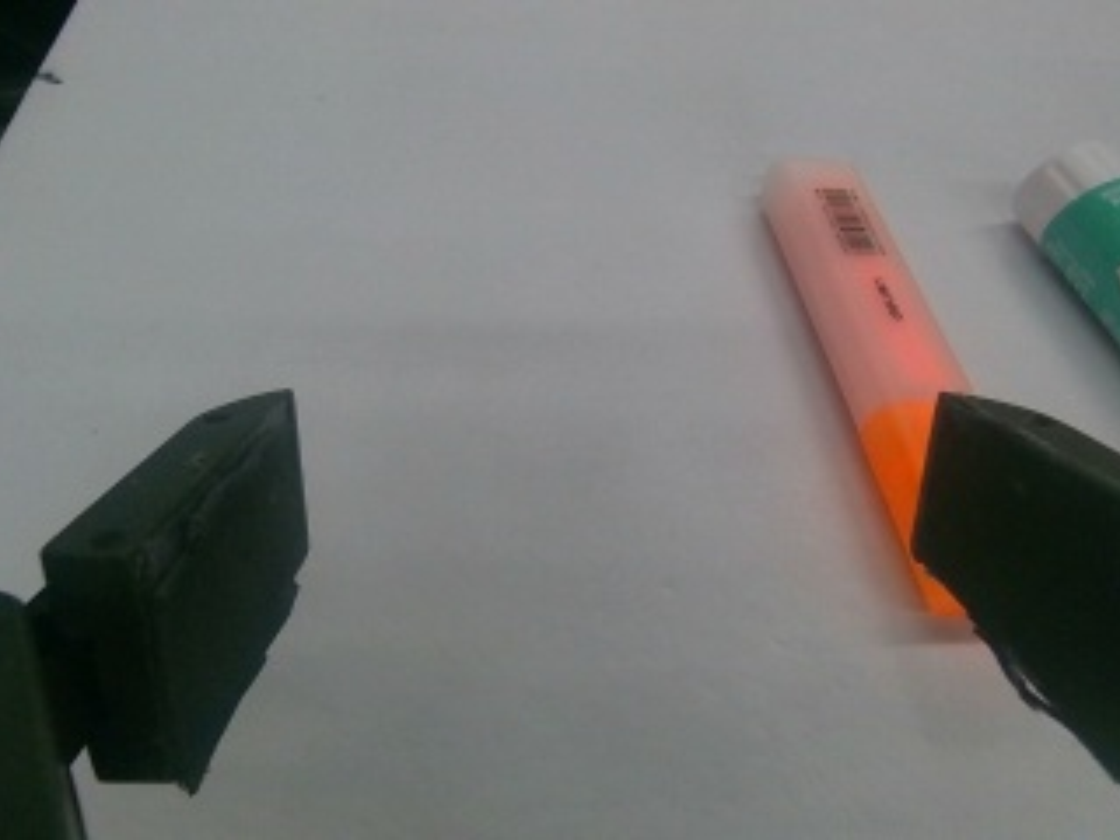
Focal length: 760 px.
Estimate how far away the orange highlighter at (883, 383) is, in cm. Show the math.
Physical size ≈ 2.3 cm
Opposite edges: (844, 399), (951, 356)
Apparent size = sqrt((951 - 844)^2 + (399 - 356)^2) = 115 px
Distance = focal length * physical size / apparent size = 760 * 2.3 / 115 = 15.2 cm
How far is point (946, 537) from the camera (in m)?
0.092
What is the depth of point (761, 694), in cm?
13.0
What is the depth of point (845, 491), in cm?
15.5
